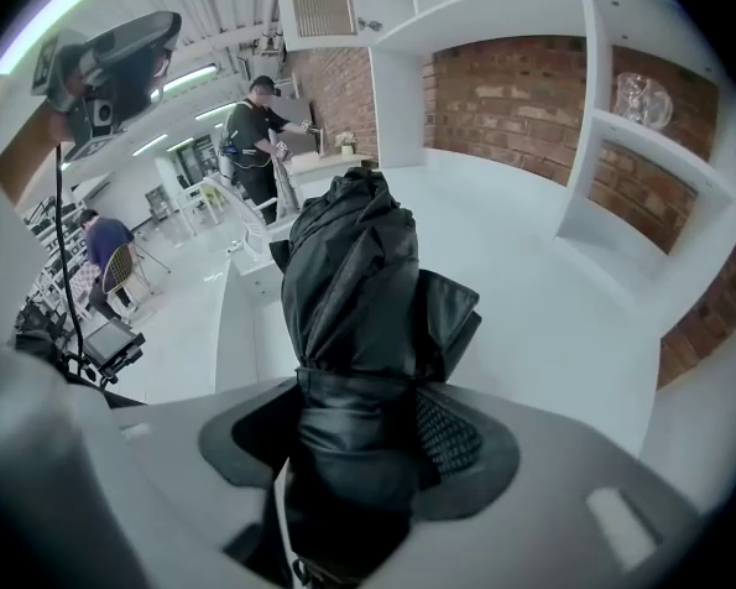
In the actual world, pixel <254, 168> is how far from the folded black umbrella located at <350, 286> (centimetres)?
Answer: About 205.0cm.
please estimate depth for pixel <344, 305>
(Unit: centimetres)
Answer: Approximately 9.0cm.
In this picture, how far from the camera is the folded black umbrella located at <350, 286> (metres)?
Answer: 0.091m from the camera.
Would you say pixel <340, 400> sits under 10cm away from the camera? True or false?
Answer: true
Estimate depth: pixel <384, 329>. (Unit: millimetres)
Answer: Looks like 94mm.
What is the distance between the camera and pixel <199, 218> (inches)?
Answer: Roughly 124.7in from the viewpoint.
